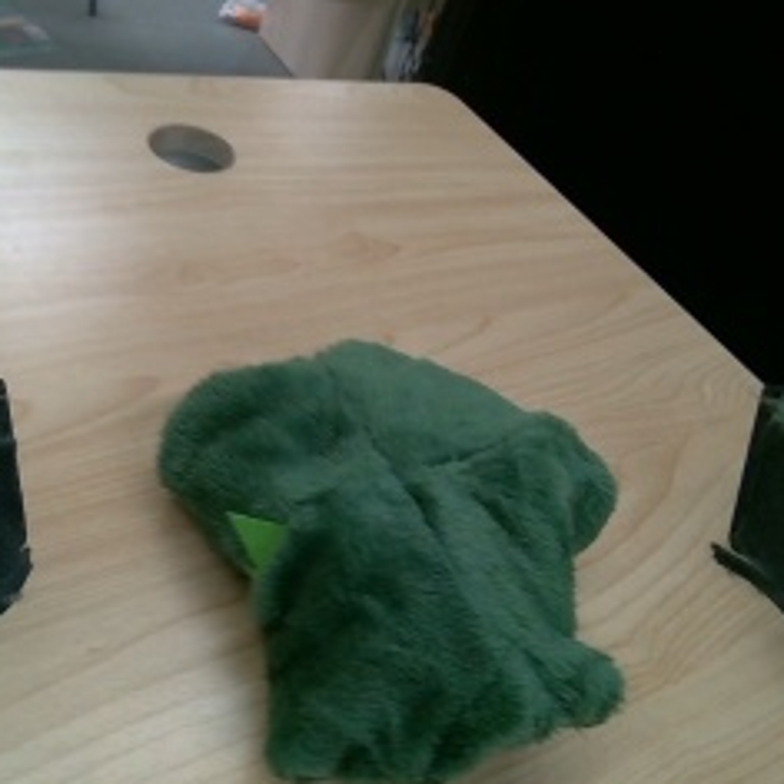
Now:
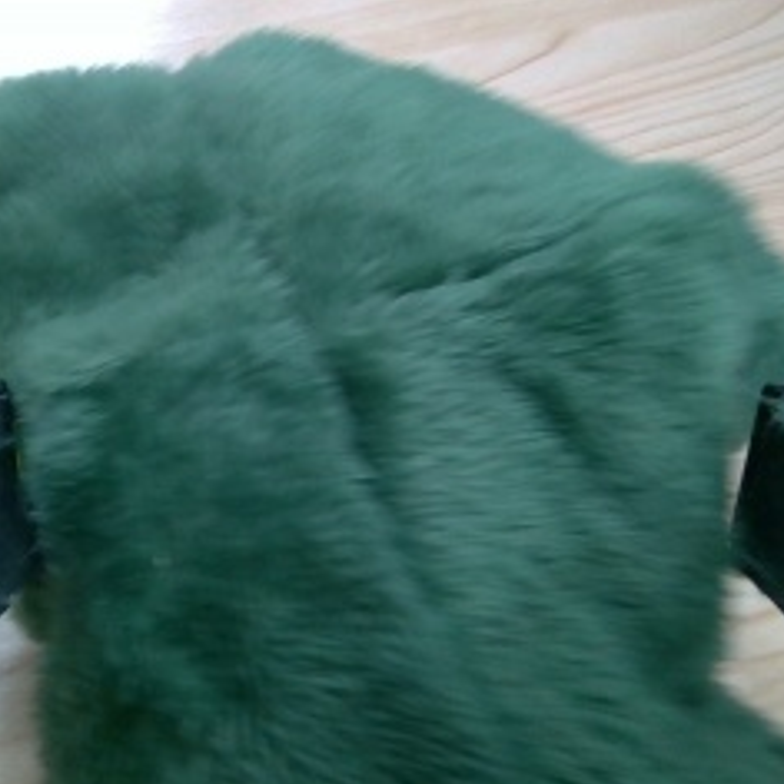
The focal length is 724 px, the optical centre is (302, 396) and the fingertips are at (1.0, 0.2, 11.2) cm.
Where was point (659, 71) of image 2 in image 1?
[545, 343]
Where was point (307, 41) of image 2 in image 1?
[371, 345]
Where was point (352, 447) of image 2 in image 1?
[423, 521]
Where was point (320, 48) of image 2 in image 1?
[379, 350]
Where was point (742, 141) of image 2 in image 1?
[594, 385]
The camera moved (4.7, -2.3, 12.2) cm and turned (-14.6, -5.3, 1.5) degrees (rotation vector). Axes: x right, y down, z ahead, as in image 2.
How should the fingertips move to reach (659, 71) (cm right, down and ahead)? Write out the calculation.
Match in image 1: (545, 343)
Lens distortion: small
Without the rotation = (545, 343) rotated by (14.6, 5.3, -1.5) degrees = (634, 136)
Disparity in y = 136 − 71 = 65 px
Pixels from centre = 136 − 396 = -260 px
Depth = (focal length × move down − pixels from centre × move ahead) / disparity = (724 × (-2.3) − (-260) × 12.2) / 65 = (-1665.2 − (-3172)) / 65 = 1506.8 / 65 = 23.2 cm
Right of the camera ≈ 11.5 cm
Down from the camera ≈ -10.5 cm
From the fingertips = (right, down, depth) − fingertips = (11.5, -10.5, 23.2) − (1.0, 0.2, 11.2) = (10.5, -10.7, 12.0) cm
Between the fingers? no
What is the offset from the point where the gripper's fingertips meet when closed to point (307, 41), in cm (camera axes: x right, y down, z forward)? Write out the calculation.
Match in image 1: (371, 345)
Lens distortion: small
Without the rotation = (371, 345) rotated by (14.6, 5.3, -1.5) degrees = (441, 147)
Disparity in x = 441 − 307 = 134 px
Pixels from centre = 441 − 302 = 139 px
Depth = (focal length × move right − pixels from centre × move ahead) / disparity = (724 × 4.7 − 139 × 12.2) / 134 = (3402.8 − 1695.8) / 134 = 1707 / 134 = 12.7 cm
Right of the camera = (x − centre x) × depth / focal length = (307 − 302) × 12.7 / 724 = 0.1 cm
Down from the camera = (y − centre y) × depth / focal length = (41 − 396) × 12.7 / 724 = -6.2 cm
From the fingertips = (right, down, depth) − fingertips = (0.1, -6.2, 12.7) − (1.0, 0.2, 11.2) = (-0.9, -6.4, 1.5) cm
Between the fingers? no
